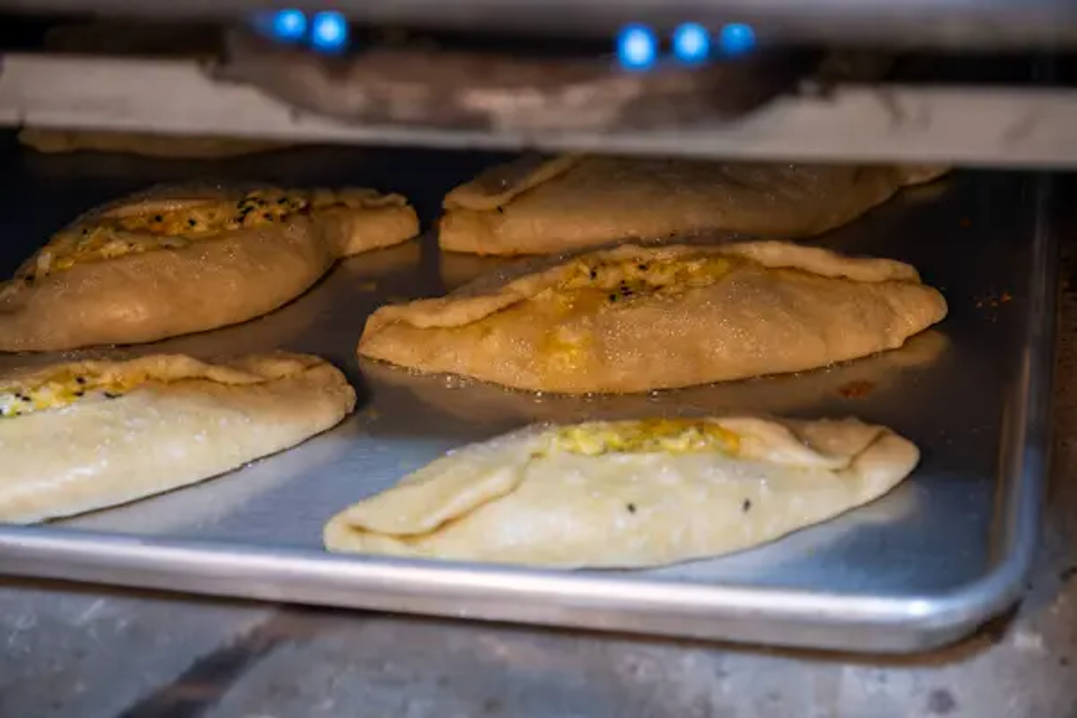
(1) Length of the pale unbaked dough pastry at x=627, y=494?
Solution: 0.188 metres
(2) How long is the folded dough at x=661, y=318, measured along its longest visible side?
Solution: 0.213 metres
